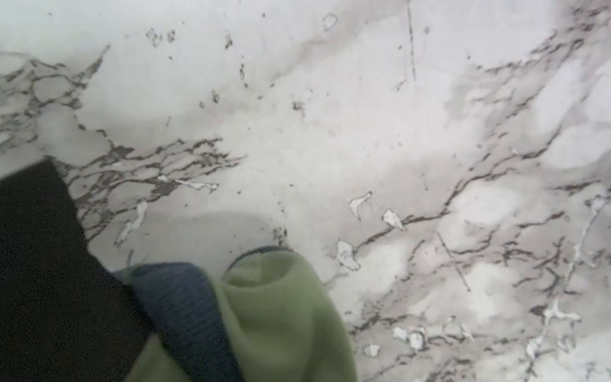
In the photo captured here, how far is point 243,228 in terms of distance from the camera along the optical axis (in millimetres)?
112

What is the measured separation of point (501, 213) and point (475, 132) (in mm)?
27

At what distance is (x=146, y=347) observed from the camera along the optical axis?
0.070 m

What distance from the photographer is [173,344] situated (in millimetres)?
74

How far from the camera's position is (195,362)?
7.4 centimetres

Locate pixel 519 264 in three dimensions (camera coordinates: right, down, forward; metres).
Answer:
(0.068, 0.023, 0.120)

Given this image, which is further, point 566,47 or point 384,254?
point 566,47

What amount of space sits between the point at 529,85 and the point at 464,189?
42mm

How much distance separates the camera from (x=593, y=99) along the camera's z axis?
134 millimetres

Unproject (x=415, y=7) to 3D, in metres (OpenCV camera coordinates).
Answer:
(0.037, -0.059, 0.133)

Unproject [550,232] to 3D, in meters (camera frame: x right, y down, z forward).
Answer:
(0.079, 0.013, 0.123)

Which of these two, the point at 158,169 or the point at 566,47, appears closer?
the point at 158,169

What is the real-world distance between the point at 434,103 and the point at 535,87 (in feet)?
0.117

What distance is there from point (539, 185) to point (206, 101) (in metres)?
0.113

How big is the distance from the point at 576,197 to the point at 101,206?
0.156 m

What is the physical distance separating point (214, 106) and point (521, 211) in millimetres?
106

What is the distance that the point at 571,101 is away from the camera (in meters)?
0.133

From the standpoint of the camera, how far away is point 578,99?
13.3cm

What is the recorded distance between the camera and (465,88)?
0.426 feet

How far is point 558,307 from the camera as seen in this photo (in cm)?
11.9
